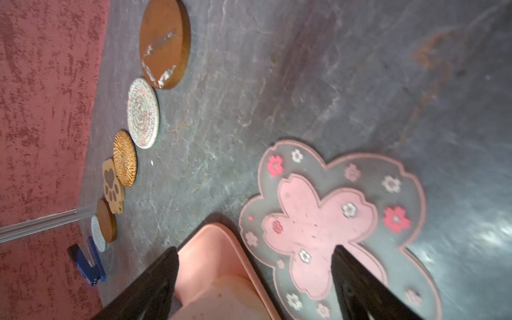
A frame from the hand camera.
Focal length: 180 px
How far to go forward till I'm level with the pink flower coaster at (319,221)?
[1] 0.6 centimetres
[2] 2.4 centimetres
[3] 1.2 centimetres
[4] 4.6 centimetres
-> 4
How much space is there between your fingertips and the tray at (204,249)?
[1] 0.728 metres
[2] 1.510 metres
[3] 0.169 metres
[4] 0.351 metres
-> 3
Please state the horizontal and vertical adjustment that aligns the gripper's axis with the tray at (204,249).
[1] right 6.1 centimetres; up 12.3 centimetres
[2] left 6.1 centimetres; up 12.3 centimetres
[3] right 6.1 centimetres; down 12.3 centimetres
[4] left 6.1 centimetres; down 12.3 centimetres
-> 4
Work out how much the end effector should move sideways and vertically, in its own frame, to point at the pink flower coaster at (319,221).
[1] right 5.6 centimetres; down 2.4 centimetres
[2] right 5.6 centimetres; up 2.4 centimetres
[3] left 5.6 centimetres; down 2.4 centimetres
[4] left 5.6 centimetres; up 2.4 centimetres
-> 1
